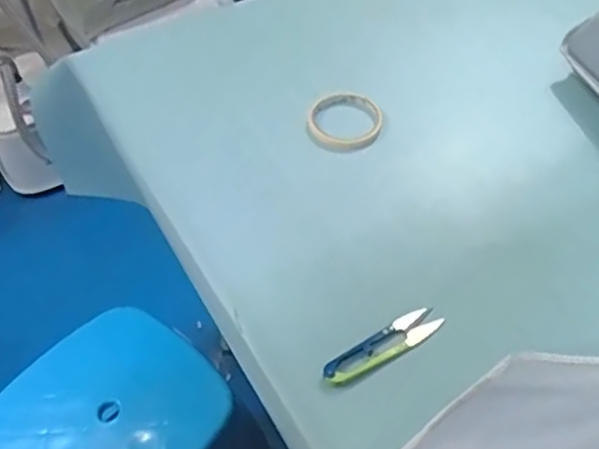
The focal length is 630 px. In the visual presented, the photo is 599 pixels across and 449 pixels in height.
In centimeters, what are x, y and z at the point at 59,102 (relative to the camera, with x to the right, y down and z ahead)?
(-35.6, -18.2, 94.2)

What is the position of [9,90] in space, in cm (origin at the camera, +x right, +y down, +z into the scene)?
(-69.9, -32.3, 152.9)

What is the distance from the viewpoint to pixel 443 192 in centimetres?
68.1

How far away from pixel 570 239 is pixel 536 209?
4.9cm

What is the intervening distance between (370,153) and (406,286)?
7.40 inches

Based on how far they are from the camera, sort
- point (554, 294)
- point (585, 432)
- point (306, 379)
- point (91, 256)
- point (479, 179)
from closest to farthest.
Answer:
point (585, 432) → point (306, 379) → point (554, 294) → point (479, 179) → point (91, 256)

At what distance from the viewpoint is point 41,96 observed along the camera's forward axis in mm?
950

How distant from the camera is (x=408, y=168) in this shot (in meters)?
0.703

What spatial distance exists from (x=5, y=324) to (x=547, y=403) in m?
1.326

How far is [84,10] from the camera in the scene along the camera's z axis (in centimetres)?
154.8

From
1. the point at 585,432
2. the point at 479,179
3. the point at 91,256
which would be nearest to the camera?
the point at 585,432

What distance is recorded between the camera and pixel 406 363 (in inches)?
21.11

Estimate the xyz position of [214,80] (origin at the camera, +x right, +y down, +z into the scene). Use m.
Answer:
(-0.104, -0.177, 0.773)

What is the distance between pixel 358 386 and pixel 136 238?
0.999m

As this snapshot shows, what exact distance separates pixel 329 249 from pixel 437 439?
26.9 cm

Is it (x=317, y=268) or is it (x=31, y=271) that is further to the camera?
(x=31, y=271)

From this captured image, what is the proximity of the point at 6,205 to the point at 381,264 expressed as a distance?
53.74 inches

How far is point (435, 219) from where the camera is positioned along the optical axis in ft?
2.149

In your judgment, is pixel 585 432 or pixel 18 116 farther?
pixel 18 116

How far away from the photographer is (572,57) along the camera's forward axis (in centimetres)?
76.9

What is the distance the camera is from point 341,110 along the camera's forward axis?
0.754 metres

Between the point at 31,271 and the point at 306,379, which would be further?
the point at 31,271

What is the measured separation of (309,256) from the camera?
0.642m
